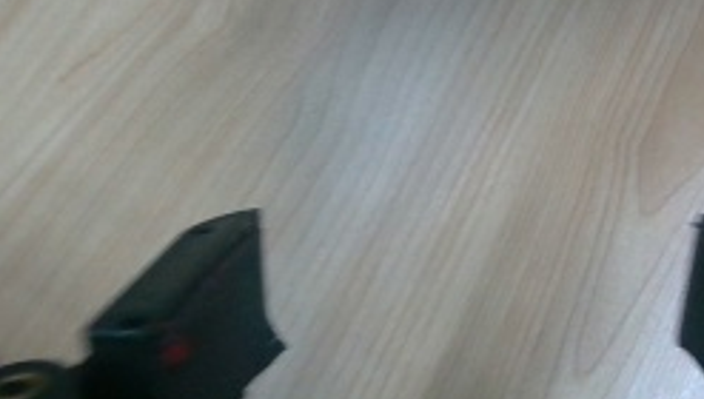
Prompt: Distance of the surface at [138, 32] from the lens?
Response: about 26.6 centimeters

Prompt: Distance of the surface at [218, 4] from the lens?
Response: about 26.5 centimeters

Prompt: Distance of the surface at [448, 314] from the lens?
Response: about 19.7 centimeters

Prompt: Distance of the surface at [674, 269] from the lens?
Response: about 18.8 centimeters

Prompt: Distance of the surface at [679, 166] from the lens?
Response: about 20.1 centimeters

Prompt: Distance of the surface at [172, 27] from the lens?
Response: about 26.4 centimeters

